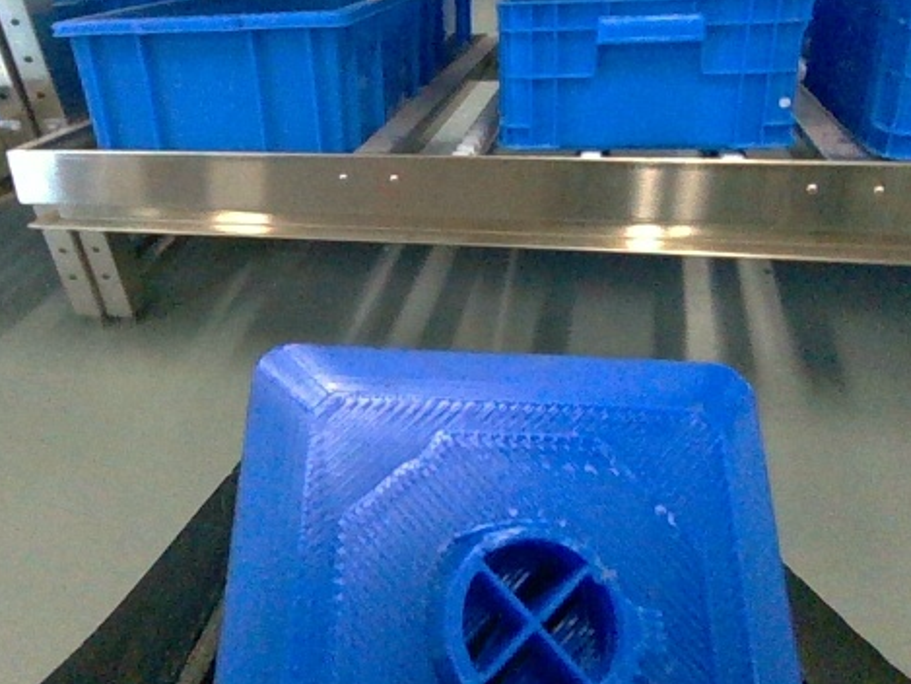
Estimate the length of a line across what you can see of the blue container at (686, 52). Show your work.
Real span ≈ 30.3 cm
Edges: (500, 52), (799, 52)
Span in pixels = 799 - 500 = 299 px
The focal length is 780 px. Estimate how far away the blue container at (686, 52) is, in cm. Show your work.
Distance = focal length * real span / span in pixels = 780 * 30.3 / 299 = 79.0 cm
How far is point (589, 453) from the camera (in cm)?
6.6
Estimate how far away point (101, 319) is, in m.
1.353
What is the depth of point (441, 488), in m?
0.065
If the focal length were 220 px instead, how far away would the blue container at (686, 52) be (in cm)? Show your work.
Distance = focal length * real span / span in pixels = 220 * 30.3 / 299 = 22.3 cm
